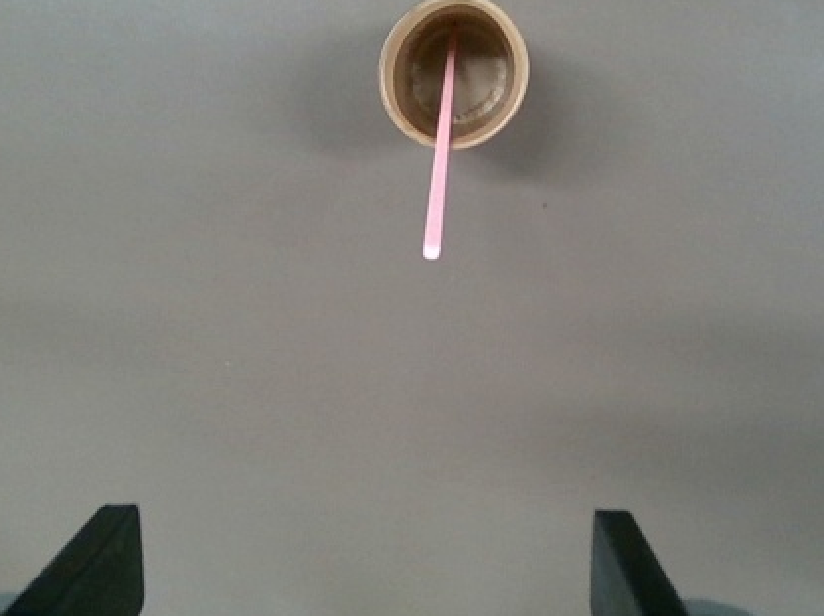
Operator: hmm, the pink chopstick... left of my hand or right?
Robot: right
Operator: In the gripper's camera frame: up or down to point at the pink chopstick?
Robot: up
